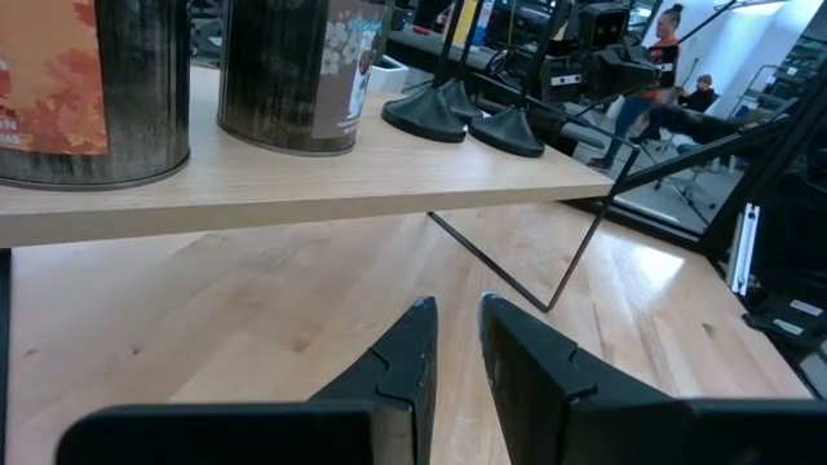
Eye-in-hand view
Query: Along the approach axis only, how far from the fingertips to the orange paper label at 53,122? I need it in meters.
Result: About 0.031 m.
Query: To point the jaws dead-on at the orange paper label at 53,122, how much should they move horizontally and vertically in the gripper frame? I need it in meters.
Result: 0.119 m left / 0.045 m up.
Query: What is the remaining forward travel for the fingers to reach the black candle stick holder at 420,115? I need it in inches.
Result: About 8.7 in.
